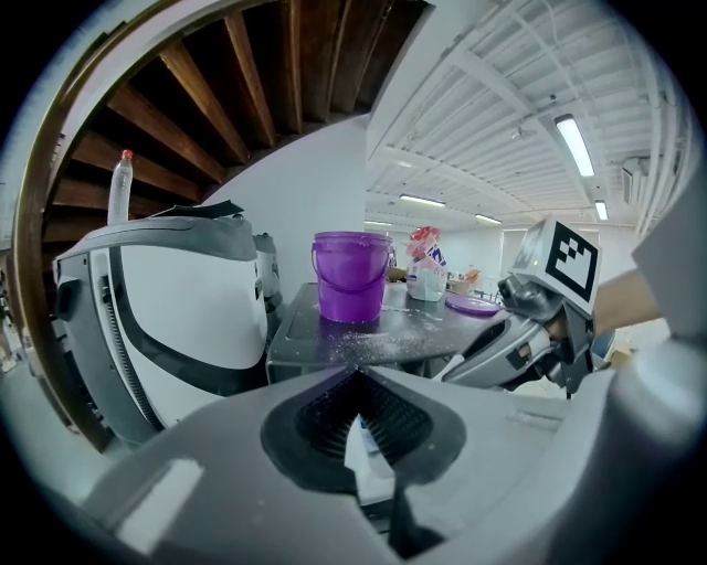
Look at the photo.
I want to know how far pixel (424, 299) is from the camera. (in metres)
0.474 metres.

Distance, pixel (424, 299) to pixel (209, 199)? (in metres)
1.792 metres.

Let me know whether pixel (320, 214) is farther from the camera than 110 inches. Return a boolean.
False

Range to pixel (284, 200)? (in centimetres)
129.0 centimetres.

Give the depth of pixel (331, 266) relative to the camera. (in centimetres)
28.7 centimetres.

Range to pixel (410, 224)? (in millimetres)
4555 millimetres.

